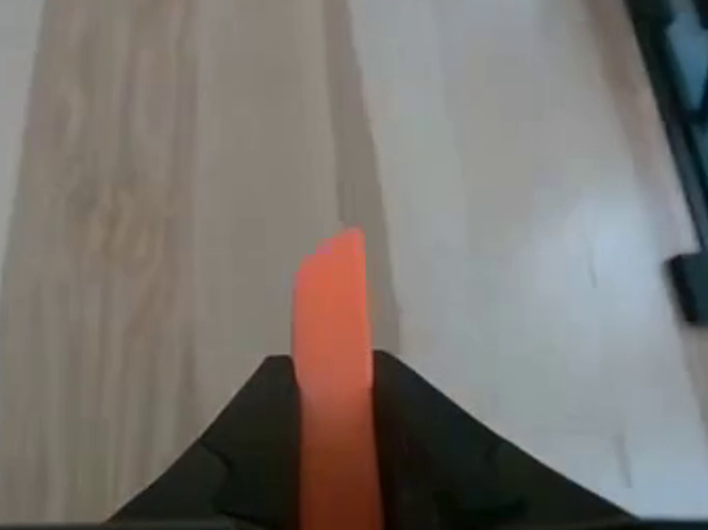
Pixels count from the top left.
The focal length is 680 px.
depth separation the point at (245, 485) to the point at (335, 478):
0.9 inches
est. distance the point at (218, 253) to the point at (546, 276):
4.4 inches
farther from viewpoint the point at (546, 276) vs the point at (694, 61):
the point at (694, 61)
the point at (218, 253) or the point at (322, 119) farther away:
the point at (322, 119)
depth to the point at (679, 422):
9.1 inches
